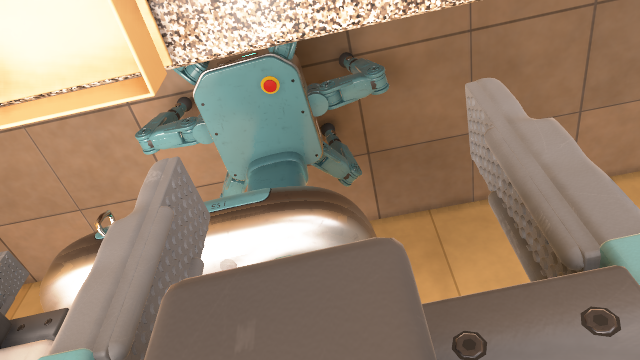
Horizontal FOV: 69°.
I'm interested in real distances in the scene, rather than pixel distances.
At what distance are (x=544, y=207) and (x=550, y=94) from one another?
1.608 metres

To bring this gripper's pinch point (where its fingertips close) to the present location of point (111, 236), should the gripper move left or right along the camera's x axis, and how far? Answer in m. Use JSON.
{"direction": "left", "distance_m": 0.059}

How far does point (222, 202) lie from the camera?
61.6cm

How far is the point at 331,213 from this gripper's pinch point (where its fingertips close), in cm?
43.0

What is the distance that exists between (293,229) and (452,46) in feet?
3.425

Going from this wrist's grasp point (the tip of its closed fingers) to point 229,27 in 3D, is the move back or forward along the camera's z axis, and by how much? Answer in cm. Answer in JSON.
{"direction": "forward", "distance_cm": 31.2}

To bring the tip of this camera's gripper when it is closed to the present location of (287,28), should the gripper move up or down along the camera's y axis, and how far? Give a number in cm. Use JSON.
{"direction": "up", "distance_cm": 14.6}

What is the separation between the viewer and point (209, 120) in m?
1.219

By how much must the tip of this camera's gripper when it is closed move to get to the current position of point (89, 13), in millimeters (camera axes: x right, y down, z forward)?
(-224, -152, 289)

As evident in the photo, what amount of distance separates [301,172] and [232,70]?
318 millimetres

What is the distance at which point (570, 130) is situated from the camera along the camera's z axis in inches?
62.89

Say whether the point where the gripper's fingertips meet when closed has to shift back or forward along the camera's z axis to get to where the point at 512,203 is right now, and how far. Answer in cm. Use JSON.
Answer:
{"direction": "back", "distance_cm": 3.6}

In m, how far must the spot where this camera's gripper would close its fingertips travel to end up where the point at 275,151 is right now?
1.136

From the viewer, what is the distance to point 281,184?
46.31 inches

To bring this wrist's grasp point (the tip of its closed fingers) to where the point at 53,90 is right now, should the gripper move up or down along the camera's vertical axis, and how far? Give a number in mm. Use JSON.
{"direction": "up", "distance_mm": 86}

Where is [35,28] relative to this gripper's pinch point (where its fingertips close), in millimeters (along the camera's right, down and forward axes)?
(-280, -139, 295)

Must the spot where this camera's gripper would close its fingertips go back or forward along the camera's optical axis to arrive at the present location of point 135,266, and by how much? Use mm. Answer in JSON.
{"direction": "back", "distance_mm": 43}

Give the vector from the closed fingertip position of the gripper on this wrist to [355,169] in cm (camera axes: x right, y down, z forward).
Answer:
(10.3, -2.2, 121.5)

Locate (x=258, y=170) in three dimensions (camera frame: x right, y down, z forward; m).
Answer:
(-0.167, -0.026, 1.258)

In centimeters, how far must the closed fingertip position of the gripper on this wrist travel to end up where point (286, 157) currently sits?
110.9
